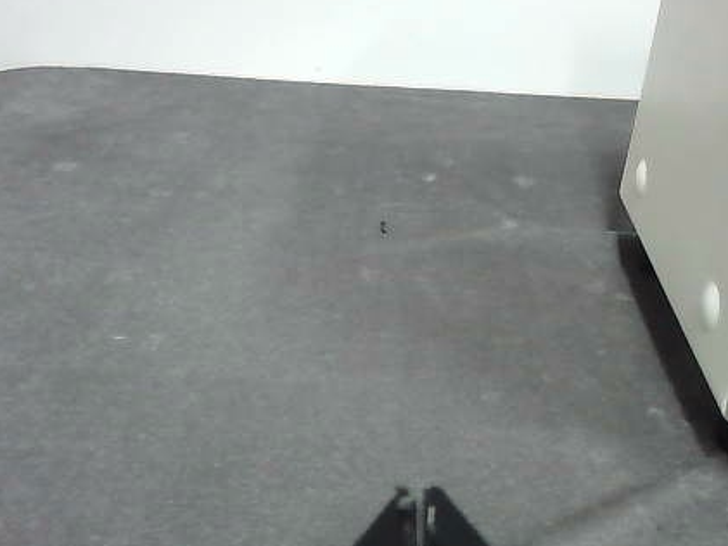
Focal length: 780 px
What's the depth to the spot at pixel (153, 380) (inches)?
13.3 in

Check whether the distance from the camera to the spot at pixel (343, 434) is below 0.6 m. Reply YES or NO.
YES

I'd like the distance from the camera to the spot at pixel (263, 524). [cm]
26.8 cm

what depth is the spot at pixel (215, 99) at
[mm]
669 mm

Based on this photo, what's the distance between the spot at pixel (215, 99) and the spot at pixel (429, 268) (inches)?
12.7 in

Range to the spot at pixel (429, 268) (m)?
0.424 m

